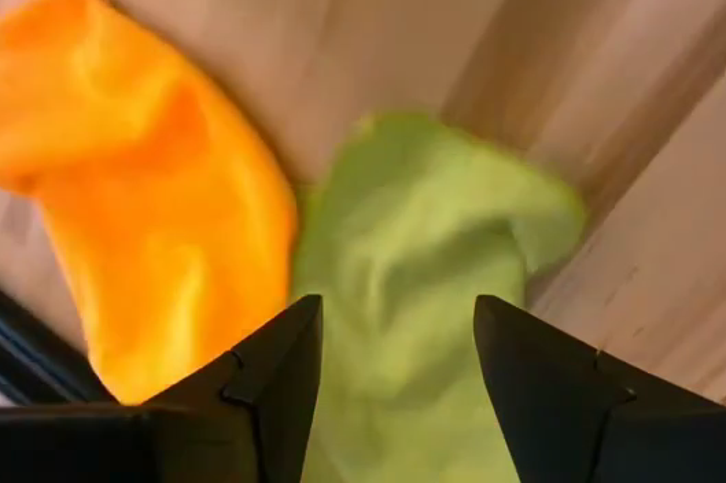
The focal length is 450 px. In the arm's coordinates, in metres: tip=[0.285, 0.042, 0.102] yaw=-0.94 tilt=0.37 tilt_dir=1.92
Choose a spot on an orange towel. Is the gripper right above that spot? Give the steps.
Orange towel: at (129, 195)
Where the gripper would land: (467, 228)
Gap right in the image ≈ -0.203 m
Gap up in the image ≈ 0.005 m
Image right, in the arm's axes = (cos(yaw), sin(yaw)) = (cos(-0.94), sin(-0.94)) = (0.590, -0.808)
Image up, in the arm's axes = (-sin(yaw), cos(yaw)) = (0.808, 0.590)
Move = gap right × image right + gap up × image up = -0.203 × (0.590, -0.808) + 0.005 × (0.808, 0.590) = (-0.116, 0.167) m
Goal = tip + move = (0.285, 0.042) + (-0.116, 0.167) = (0.169, 0.209) m
Distance to move = √((-0.116)² + 0.167²) = 0.203 m
Lined up (within 0.02 m)? 0.203 ≥ 0.02, so no
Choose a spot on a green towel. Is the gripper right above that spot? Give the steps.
Green towel: at (419, 250)
Where the gripper would land: (467, 228)
Gap right in the image ≈ -0.022 m
Gap up in the image ≈ -0.012 m
Image right, in the arm's axes = (cos(yaw), sin(yaw)) = (cos(-0.94), sin(-0.94)) = (0.590, -0.808)
Image up, in the arm's axes = (-sin(yaw), cos(yaw)) = (0.808, 0.590)
Move = gap right × image right + gap up × image up = -0.022 × (0.590, -0.808) + (-0.012) × (0.808, 0.590) = (-0.023, 0.011) m
Goal = tip + move = (0.285, 0.042) + (-0.023, 0.011) = (0.262, 0.053) m
Distance to move = √((-0.023)² + 0.011²) = 0.025 m
Lined up (within 0.02 m)? 0.025 ≥ 0.02, so no
